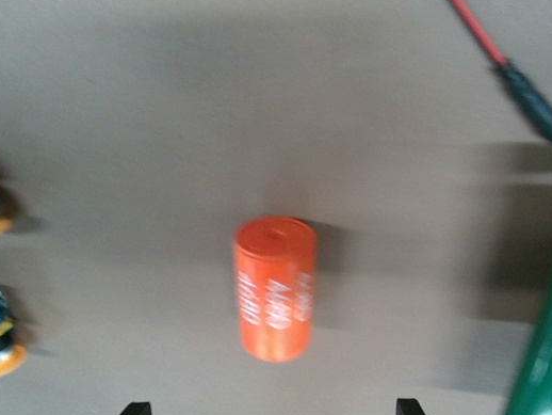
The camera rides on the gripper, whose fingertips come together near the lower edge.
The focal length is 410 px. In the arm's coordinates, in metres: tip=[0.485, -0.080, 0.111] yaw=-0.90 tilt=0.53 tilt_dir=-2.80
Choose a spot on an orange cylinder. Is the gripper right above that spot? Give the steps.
Orange cylinder: pixel (275, 287)
Spot straight below the gripper: (314, 270)
Offset right in the picture ≈ -0.018 m
Offset up in the picture ≈ -0.001 m
Picture right, in the arm's axes = (cos(yaw), sin(yaw)) = (cos(-0.90), sin(-0.90)) = (0.622, -0.783)
Picture up, in the arm's axes = (-sin(yaw), cos(yaw)) = (0.783, 0.622)
Move = offset right × picture right + offset up × picture up = -0.018 × (0.622, -0.783) + (-0.001) × (0.783, 0.622) = (-0.012, 0.013) m
New position = tip + move = (0.485, -0.080) + (-0.012, 0.013) = (0.473, -0.067) m
Length of the move = √((-0.012)² + 0.013²) = 0.018 m
Lined up (within 0.02 m)? 0.018 < 0.02, so yes
